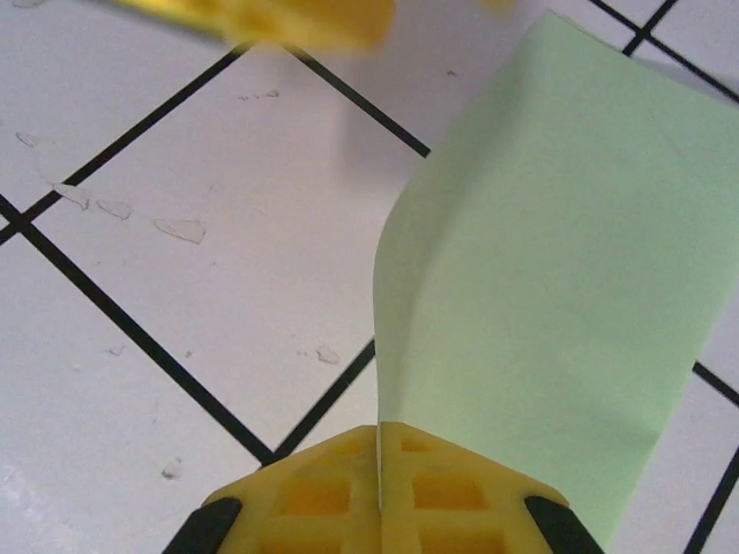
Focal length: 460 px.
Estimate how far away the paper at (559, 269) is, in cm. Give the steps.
True size ≈ 10.3 cm
Edges: (405, 189), (701, 343)
Size in pixels = √((701 - 405)² + (343 - 189)²) = 334 px
Depth = focal length × true size / size in pixels = 460 × 10.3 / 334 = 14.2 cm
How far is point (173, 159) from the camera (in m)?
0.140
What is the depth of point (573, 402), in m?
0.130
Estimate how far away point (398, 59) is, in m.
0.159
